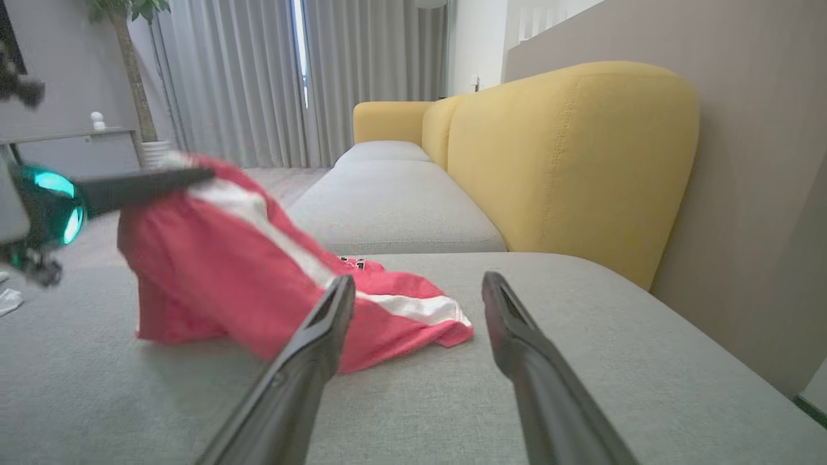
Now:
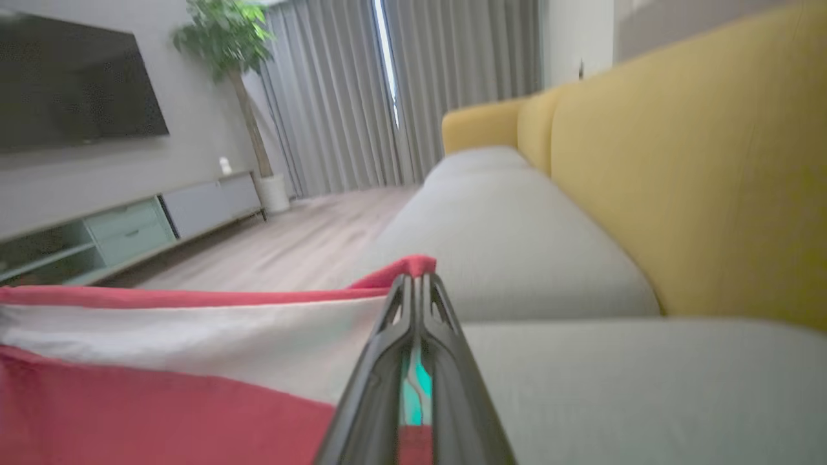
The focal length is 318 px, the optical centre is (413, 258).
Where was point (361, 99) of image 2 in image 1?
[269, 74]
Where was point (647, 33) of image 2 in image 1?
[525, 66]
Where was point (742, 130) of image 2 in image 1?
[555, 136]
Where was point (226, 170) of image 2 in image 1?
[99, 126]
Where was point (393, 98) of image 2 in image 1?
[303, 80]
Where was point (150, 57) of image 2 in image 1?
out of view
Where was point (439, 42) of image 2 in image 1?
[355, 33]
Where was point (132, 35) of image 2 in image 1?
out of view
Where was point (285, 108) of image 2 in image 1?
[177, 67]
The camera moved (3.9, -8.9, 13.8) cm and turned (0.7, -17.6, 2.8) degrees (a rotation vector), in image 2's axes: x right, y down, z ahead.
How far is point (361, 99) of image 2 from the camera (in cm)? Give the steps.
Same point in image 1: (269, 74)
Lens distortion: small
Corrected for the turn = (269, 74) rotated by (-0.7, 17.6, -2.8) degrees = (368, 99)
Parallax in x = 368 - 361 = 7 px, too small to triangulate
Estimated depth ≈ 346.1 cm
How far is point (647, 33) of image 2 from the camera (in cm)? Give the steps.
Same point in image 1: (525, 66)
Lens distortion: too large to triangulate
Estimated depth ≈ 109.8 cm
